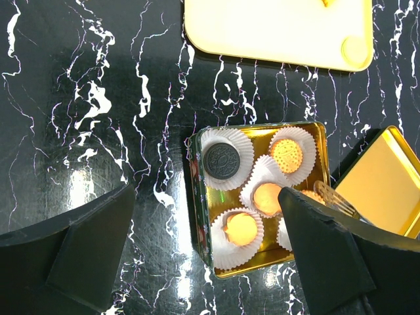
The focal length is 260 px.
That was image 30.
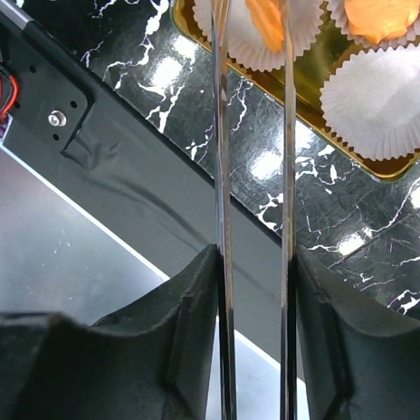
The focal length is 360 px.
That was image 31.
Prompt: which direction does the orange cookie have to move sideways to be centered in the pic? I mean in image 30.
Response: left

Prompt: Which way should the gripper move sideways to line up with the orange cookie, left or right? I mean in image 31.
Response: right

